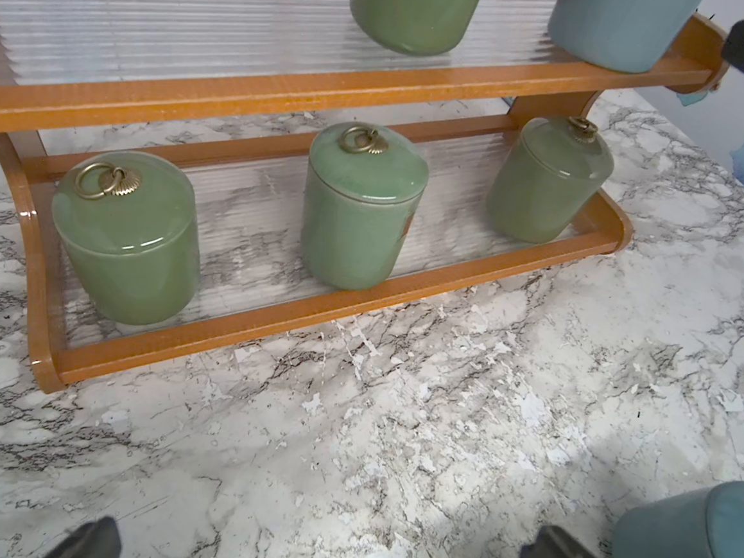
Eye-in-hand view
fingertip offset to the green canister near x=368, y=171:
right by 3.2 cm / up by 3.1 cm / forward by 20.8 cm
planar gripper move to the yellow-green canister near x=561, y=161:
right by 18.8 cm / up by 2.4 cm
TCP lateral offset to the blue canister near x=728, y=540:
right by 20.3 cm
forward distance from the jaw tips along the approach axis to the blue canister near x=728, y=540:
7.6 cm
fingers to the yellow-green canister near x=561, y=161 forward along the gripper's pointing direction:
27.7 cm
